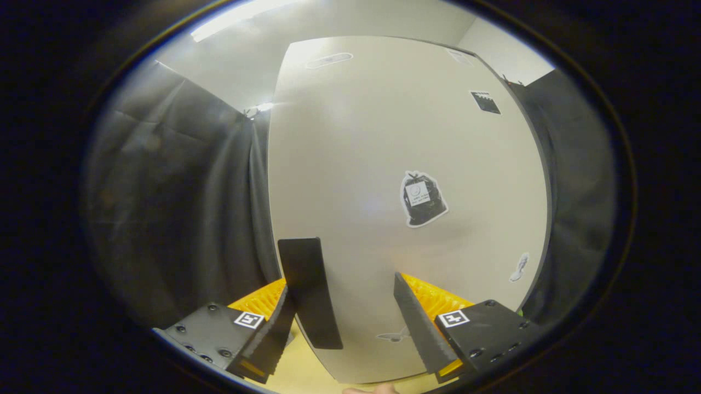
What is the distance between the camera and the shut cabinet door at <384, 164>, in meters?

~0.154 meters

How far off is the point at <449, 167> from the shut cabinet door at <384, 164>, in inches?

~2.5 inches

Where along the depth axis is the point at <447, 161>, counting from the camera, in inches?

~5.9 inches

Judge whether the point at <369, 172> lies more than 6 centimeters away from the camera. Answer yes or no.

Yes

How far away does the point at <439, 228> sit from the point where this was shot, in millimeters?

~143 millimeters

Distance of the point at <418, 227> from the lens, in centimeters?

~14.5 centimeters

